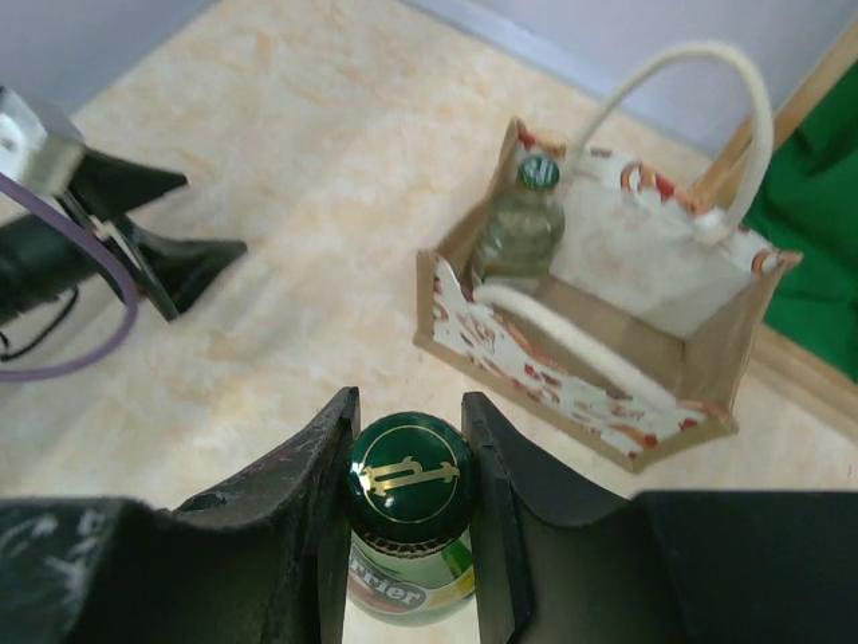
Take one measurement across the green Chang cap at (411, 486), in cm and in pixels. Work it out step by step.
True span ~ 3.0 cm
Edge pixels: (411, 412), (411, 556)
Span in pixels = 556 - 412 = 144 px
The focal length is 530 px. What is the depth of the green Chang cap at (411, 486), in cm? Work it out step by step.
Depth = focal length * true span / span in pixels = 530 * 3.0 / 144 = 11.0 cm
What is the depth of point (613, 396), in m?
0.311
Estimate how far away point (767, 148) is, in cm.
28.4
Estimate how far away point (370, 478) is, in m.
0.108
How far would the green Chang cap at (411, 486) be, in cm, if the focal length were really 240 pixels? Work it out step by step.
Depth = focal length * true span / span in pixels = 240 * 3.0 / 144 = 5.0 cm
